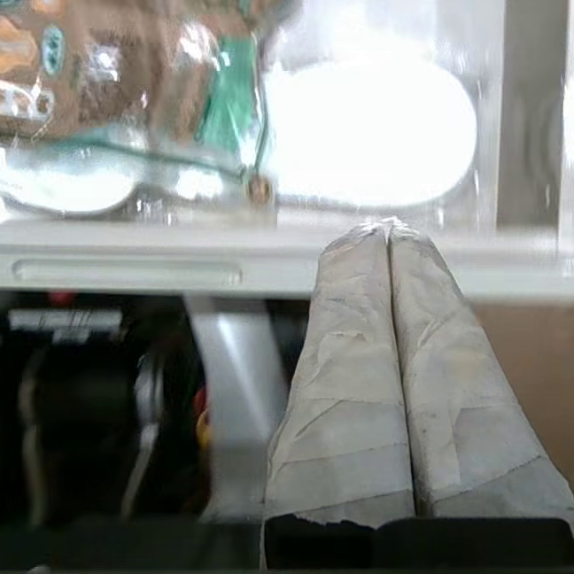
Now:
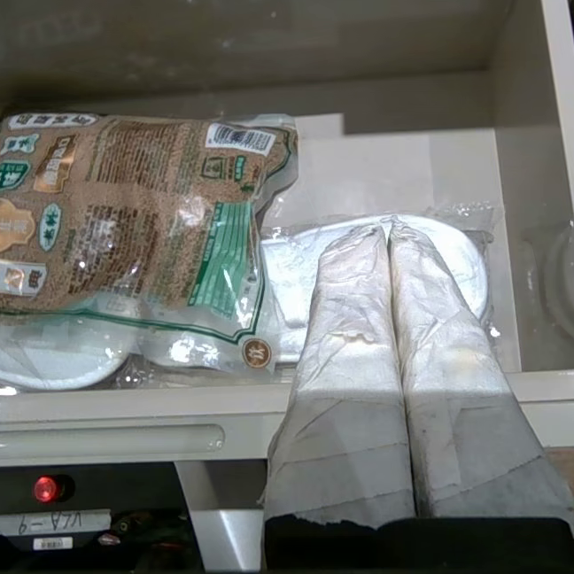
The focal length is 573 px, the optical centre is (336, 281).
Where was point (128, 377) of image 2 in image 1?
[139, 202]
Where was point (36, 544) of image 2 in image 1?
[55, 338]
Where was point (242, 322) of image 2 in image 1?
[245, 159]
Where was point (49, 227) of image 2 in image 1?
[51, 50]
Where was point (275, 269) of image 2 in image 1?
[275, 106]
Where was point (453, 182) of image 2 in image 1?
[457, 23]
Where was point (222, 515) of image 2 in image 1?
[221, 322]
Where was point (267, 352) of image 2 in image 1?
[268, 188]
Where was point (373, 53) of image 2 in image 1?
out of view
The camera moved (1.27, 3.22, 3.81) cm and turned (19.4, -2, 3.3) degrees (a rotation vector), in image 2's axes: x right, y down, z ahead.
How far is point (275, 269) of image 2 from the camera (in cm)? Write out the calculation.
Same point in image 1: (275, 106)
Lens distortion: small
With the camera's turn undone = (275, 106) rotated by (-19.4, 2, -3.3) degrees = (293, 308)
Shift in y = 308 - 269 = 39 px
Pixels from centre = 308 - 281 = 27 px
Depth = (focal length * move down - pixels from centre * move ahead) / shift = (573 * 3.22 - 27 * 3.81) / 39 = (1845.06 - 102.87) / 39 = 1742.19 / 39 = 44.7 cm
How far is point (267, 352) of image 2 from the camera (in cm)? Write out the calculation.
Same point in image 1: (268, 188)
Lens distortion: small
With the camera's turn undone = (268, 188) rotated by (-19.4, 2, -3.3) degrees = (289, 387)
Shift in y = 387 - 352 = 35 px
Pixels from centre = 387 - 281 = 106 px
Depth = (focal length * move down - pixels from centre * move ahead) / shift = (573 * 3.22 - 106 * 3.81) / 35 = (1845.06 - 403.86) / 35 = 1441.2 / 35 = 41.2 cm
